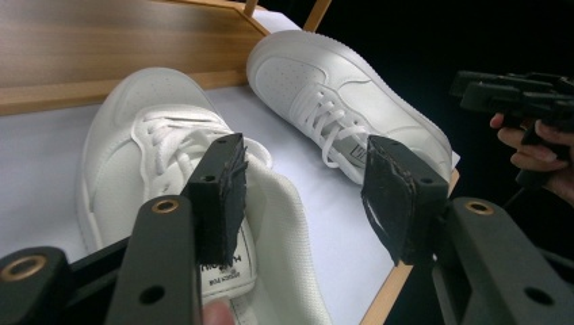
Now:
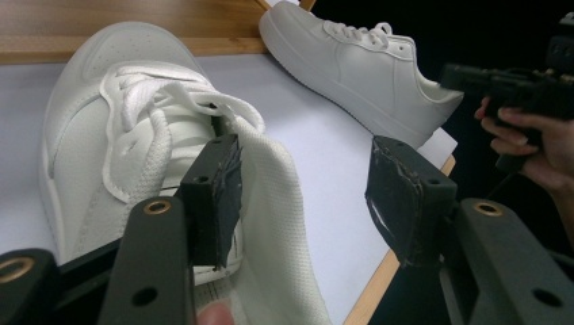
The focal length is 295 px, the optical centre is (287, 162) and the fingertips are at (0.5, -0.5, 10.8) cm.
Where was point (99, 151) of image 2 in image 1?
[135, 189]
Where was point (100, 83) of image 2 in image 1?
[131, 127]
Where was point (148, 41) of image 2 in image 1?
[167, 84]
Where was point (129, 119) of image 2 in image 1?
[161, 164]
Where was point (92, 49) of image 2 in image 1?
[121, 96]
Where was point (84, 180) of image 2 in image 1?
[122, 214]
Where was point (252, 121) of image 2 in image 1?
[262, 157]
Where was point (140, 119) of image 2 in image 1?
[170, 163]
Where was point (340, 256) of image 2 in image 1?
[347, 274]
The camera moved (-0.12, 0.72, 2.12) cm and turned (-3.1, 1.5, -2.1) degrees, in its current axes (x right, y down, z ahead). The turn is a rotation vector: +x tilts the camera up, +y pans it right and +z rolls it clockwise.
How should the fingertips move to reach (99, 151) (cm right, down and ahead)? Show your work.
Same point in image 1: (135, 189)
Lens distortion: small
Corrected for the turn = (135, 189) rotated by (3.1, -1.5, 2.1) degrees = (125, 167)
Disparity in x = 125 − 99 = 26 px
Pixels from centre = 125 − 287 = -162 px
Depth = (focal length × move right − pixels from centre × move ahead) / disparity = (295 × (-0.12) − (-162) × 2.12) / 26 = (-35.4 − (-343.44)) / 26 = 308.04 / 26 = 11.8 cm
Right of the camera = (x − centre x) × depth / focal length = (99 − 287) × 11.8 / 295 = -7.5 cm
Down from the camera = (y − centre y) × depth / focal length = (151 − 162) × 11.8 / 295 = -0.4 cm
From the fingertips = (right, down, depth) − fingertips = (-7.5, -0.4, 11.8) − (0.5, -0.5, 10.8) = (-8.0, 0.1, 1.0) cm
Is that point where the fingertips would close? no
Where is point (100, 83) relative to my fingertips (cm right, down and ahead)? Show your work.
Same point in image 1: (131, 127)
Lens distortion: small
Corrected for the turn = (131, 127) rotated by (3.1, -1.5, 2.1) degrees = (121, 104)
Disparity in x = 121 − 100 = 21 px
Pixels from centre = 121 − 287 = -166 px
Depth = (focal length × move right − pixels from centre × move ahead) / disparity = (295 × (-0.12) − (-166) × 2.12) / 21 = (-35.4 − (-351.92)) / 21 = 316.52 / 21 = 15.1 cm
Right of the camera = (x − centre x) × depth / focal length = (100 − 287) × 15.1 / 295 = -9.6 cm
Down from the camera = (y − centre y) × depth / focal length = (83 − 162) × 15.1 / 295 = -4.0 cm
From the fingertips = (right, down, depth) − fingertips = (-9.6, -4.0, 15.1) − (0.5, -0.5, 10.8) = (-10.1, -3.5, 4.3) cm
Is that point where the fingertips would close? no
